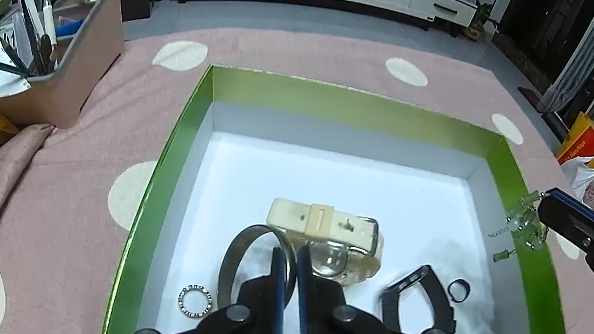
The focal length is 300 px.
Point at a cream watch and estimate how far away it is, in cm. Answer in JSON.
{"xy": [346, 245], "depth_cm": 15.7}
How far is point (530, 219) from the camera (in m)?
0.135
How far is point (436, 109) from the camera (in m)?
0.361
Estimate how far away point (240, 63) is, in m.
0.341
